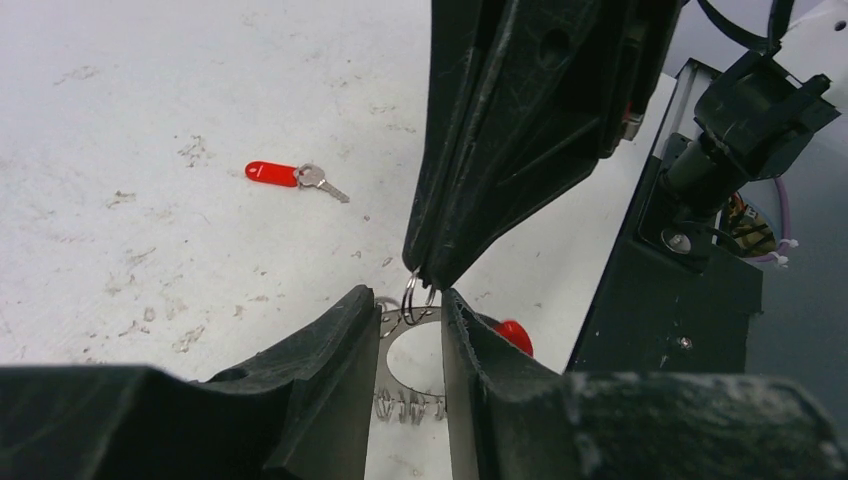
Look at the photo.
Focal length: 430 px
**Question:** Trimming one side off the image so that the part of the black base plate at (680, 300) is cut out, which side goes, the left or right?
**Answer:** right

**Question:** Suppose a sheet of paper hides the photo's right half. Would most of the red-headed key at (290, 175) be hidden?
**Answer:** no

